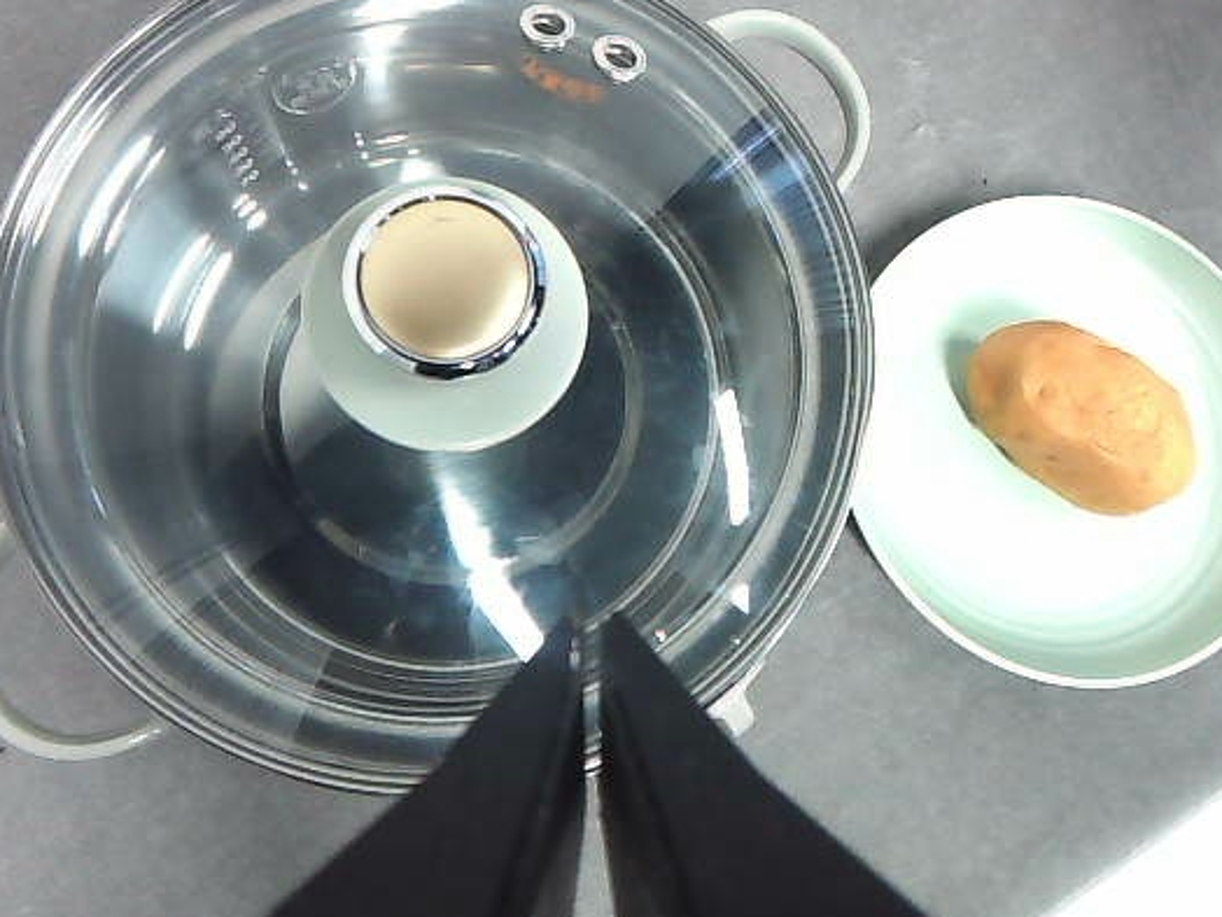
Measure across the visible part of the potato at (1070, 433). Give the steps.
Physical size: about 6.0 cm
Edges: (1040, 478), (1125, 352)
Apparent size = sqrt((1125 - 1040)^2 + (478 - 352)^2) = 152 px
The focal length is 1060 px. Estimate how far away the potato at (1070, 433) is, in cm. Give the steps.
Depth = focal length * physical size / apparent size = 1060 * 6.0 / 152 = 41.8 cm
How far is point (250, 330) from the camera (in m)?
0.377
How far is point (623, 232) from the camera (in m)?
0.407
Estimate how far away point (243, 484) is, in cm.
37.0
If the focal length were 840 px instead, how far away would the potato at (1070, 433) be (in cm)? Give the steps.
Depth = focal length * physical size / apparent size = 840 * 6.0 / 152 = 33.2 cm
